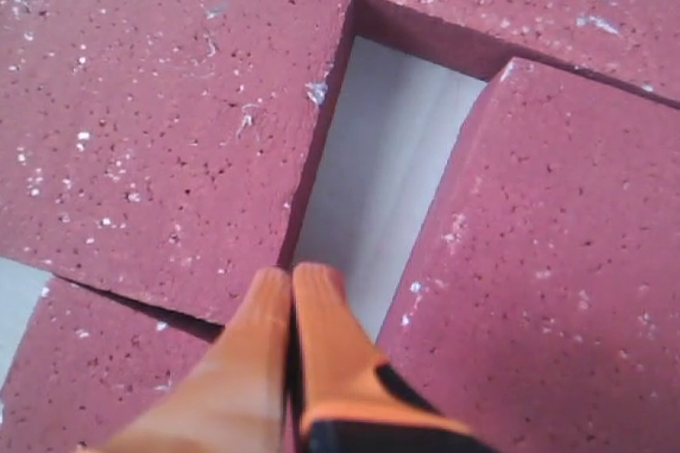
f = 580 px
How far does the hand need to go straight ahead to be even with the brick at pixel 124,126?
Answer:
8.8 cm
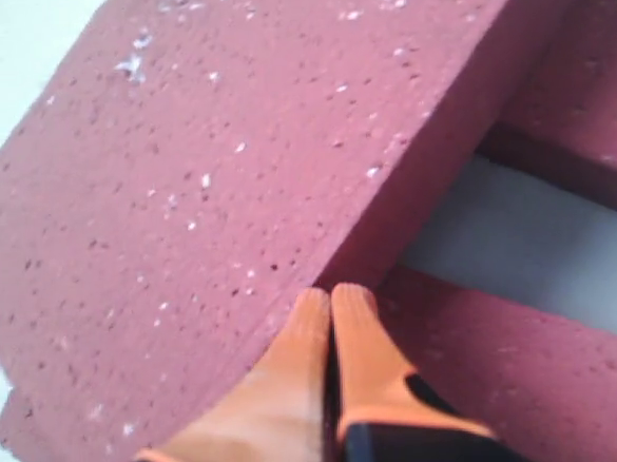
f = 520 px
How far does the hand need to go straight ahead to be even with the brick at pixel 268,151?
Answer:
3.8 cm
